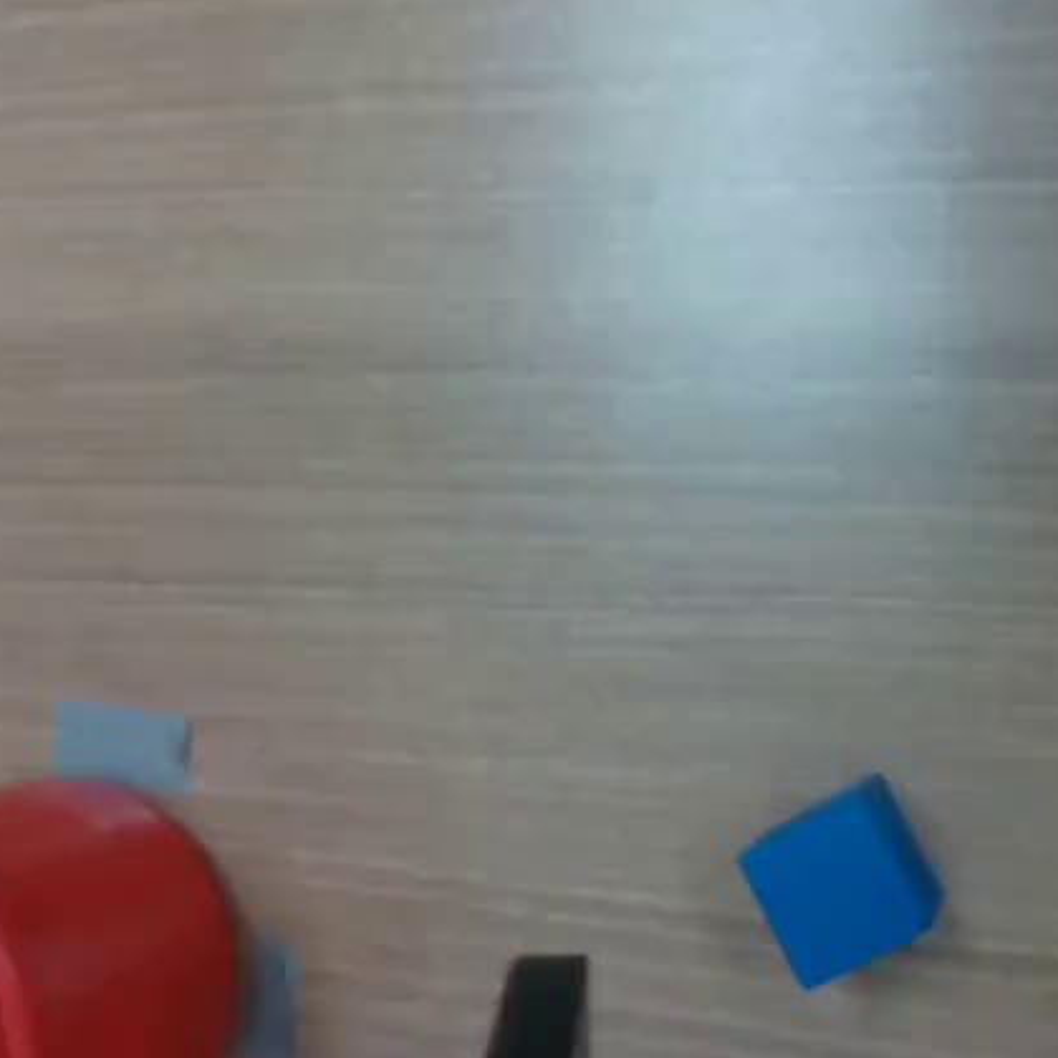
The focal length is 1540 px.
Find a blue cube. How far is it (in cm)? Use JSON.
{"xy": [842, 877], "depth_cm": 26.6}
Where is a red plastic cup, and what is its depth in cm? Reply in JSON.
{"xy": [66, 915], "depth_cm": 27.2}
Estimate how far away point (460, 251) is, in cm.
31.5
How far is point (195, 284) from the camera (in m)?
0.33
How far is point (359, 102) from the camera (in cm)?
32.2
